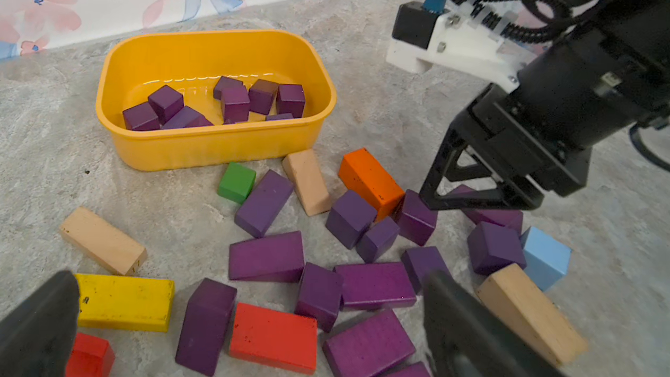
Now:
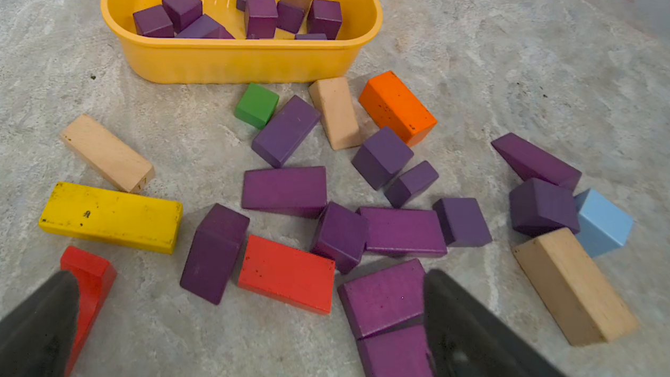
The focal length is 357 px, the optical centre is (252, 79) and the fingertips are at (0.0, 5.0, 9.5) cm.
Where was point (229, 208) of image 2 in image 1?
[218, 281]
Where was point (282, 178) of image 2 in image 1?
[263, 246]
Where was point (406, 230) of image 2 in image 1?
[378, 283]
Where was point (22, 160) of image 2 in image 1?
[22, 256]
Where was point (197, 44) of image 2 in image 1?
[180, 133]
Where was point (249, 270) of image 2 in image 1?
[239, 337]
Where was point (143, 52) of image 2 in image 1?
[133, 144]
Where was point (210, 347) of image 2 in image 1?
out of view
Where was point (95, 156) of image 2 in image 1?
[92, 244]
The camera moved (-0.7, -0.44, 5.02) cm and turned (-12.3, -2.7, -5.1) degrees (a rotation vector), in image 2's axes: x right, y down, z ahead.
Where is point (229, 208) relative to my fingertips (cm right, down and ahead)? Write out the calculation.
Match in image 1: (218, 281)
Lens distortion: small, but non-square pixels can throw off triangulation
Depth ≈ 26.2 cm
Right of the camera ≈ -1.7 cm
Down from the camera ≈ 8.8 cm
From the fingertips = (right, down, depth) − fingertips = (-1.7, 8.8, 26.2) − (0.0, 5.0, 9.5) = (-1.7, 3.8, 16.7) cm
Is that point where the fingertips would close? no
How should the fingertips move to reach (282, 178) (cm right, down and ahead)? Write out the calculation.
Match in image 1: (263, 246)
Lens distortion: small, but non-square pixels can throw off triangulation
Depth ≈ 26.9 cm
Right of the camera ≈ 2.2 cm
Down from the camera ≈ 7.0 cm
From the fingertips = (right, down, depth) − fingertips = (2.2, 7.0, 26.9) − (0.0, 5.0, 9.5) = (2.2, 2.0, 17.4) cm
Is that point where the fingertips would close? no
